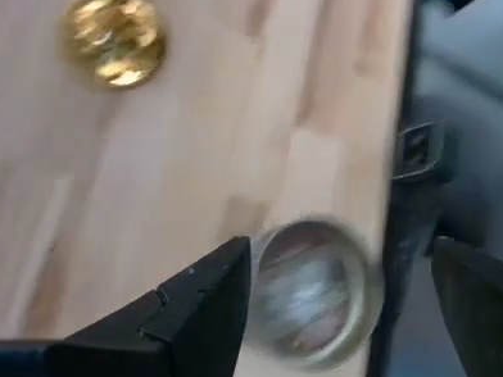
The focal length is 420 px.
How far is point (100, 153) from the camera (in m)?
0.258
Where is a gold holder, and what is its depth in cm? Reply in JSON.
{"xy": [110, 26], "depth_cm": 26.3}
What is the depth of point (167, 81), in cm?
28.6
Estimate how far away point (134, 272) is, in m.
0.254
